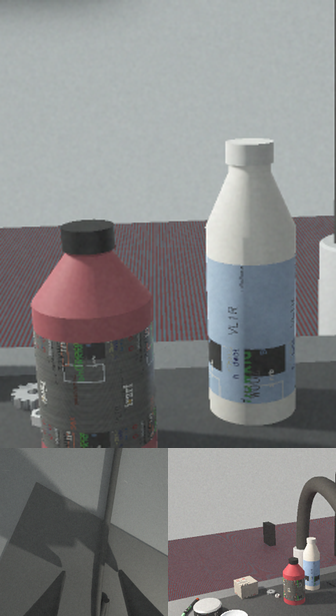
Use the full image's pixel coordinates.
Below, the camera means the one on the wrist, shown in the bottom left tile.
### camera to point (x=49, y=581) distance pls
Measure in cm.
It's roughly 11.4 cm from the lens.

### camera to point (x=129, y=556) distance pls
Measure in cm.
It's roughly 9.9 cm from the lens.

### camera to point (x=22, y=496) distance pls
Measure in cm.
It's roughly 10.7 cm from the lens.

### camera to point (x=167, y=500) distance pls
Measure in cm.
It's roughly 9.0 cm from the lens.

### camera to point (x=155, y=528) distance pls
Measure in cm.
It's roughly 9.5 cm from the lens.

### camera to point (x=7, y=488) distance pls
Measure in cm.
It's roughly 10.7 cm from the lens.

